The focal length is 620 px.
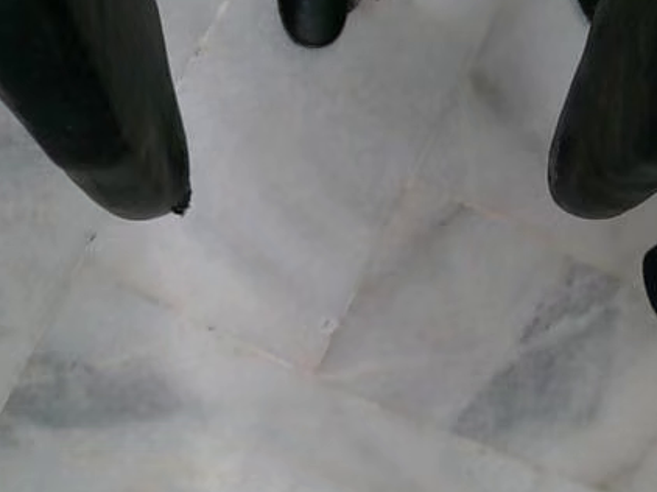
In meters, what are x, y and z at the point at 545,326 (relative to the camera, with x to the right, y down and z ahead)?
(0.254, 0.093, 0.712)

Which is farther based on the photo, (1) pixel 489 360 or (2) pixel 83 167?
(1) pixel 489 360

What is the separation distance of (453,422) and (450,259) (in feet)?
0.638

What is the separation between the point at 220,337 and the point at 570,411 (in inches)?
16.70

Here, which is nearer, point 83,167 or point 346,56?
point 83,167

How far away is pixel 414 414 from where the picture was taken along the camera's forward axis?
0.712 meters

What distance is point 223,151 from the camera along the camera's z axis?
2.112 ft

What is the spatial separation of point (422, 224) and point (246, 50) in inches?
10.13

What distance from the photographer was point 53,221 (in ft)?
2.118

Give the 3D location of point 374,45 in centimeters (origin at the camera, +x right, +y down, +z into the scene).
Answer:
(4.8, -20.4, 63.6)

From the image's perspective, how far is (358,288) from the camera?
68.7 centimetres

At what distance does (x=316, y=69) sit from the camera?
636mm

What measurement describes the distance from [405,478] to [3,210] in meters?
0.525

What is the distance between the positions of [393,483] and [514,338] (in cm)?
22.2

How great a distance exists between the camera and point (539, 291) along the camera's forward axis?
0.706 m

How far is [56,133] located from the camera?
71 millimetres

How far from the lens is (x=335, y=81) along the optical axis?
2.099 ft

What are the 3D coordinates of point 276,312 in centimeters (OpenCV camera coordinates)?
(-5.6, 7.2, 68.3)

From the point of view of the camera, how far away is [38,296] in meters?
0.656

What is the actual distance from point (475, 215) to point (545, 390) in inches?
9.01

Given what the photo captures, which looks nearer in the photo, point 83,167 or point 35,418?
point 83,167
